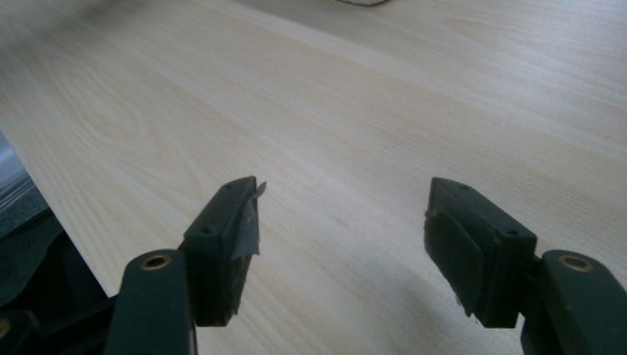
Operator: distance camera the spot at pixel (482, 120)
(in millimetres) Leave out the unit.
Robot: 168
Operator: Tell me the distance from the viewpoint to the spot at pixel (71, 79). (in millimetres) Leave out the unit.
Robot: 265
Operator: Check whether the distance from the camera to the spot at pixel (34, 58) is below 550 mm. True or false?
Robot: True
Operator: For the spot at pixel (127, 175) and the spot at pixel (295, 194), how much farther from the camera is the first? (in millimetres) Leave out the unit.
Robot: 29
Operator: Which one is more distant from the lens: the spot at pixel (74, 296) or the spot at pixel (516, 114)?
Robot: spot at pixel (74, 296)
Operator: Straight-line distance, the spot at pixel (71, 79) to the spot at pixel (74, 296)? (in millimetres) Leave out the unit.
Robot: 175
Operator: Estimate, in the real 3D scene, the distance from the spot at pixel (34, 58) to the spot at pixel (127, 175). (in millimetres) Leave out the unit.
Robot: 210
